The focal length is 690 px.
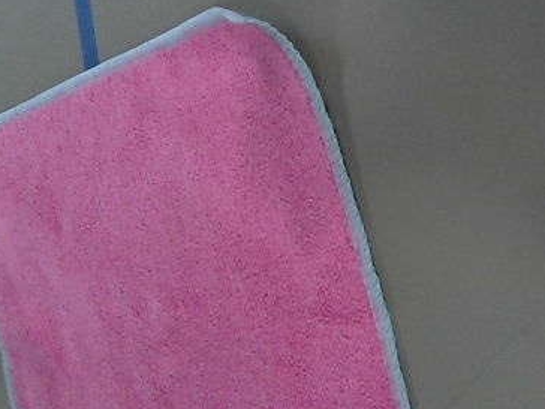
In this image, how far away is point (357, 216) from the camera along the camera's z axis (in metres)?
0.252

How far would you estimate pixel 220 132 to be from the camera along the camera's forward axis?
28.1 centimetres

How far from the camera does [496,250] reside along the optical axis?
22.4cm

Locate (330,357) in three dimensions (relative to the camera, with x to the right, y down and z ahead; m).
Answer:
(0.022, 0.058, 0.269)

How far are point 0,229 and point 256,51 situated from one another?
0.194 metres

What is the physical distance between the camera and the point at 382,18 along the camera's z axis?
233 millimetres

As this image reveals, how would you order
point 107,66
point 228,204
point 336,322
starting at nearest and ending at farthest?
1. point 336,322
2. point 228,204
3. point 107,66

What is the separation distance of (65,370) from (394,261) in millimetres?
197

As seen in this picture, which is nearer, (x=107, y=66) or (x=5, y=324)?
(x=107, y=66)

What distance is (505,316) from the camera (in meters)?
0.227

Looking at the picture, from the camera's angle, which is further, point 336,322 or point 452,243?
point 336,322

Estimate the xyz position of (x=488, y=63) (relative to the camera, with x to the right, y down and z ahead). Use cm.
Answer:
(6.9, -4.5, 21.4)

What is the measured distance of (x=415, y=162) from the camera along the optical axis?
236 millimetres

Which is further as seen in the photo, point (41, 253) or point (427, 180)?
point (41, 253)

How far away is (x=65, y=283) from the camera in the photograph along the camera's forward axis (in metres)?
0.353

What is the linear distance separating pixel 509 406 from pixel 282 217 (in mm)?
105

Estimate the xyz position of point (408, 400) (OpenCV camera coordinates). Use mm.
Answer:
(49, 71, 254)

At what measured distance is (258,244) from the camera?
280 mm

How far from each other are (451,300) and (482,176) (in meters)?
0.045

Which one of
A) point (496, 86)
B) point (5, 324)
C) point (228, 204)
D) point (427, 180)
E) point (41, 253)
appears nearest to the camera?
point (496, 86)

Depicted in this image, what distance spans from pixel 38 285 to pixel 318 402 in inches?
6.66

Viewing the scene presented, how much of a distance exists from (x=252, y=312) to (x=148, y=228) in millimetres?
63

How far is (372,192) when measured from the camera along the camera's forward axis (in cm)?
24.8
